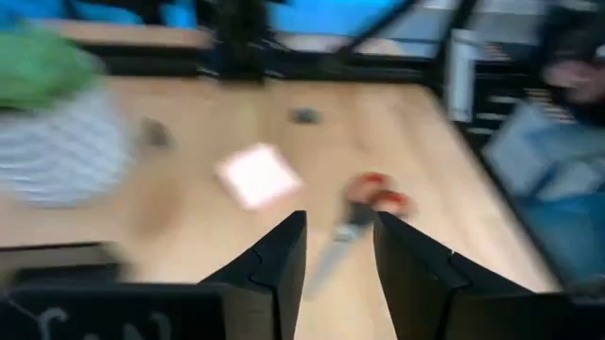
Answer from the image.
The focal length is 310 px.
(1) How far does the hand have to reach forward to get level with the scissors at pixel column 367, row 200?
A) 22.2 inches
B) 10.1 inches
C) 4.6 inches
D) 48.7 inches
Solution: B)
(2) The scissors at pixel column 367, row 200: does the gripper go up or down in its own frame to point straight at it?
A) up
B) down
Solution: B)
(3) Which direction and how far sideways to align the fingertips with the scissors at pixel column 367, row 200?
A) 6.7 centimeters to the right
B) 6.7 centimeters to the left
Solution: A)
